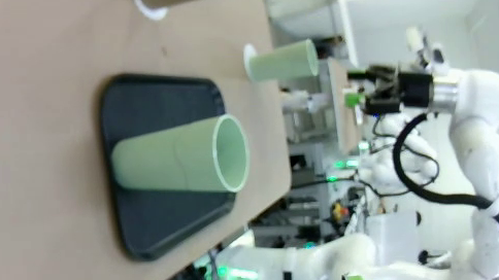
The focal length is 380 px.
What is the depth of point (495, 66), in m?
3.25
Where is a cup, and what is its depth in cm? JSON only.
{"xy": [200, 155], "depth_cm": 39.0}
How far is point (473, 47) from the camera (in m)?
3.65
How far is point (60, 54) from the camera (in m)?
0.41
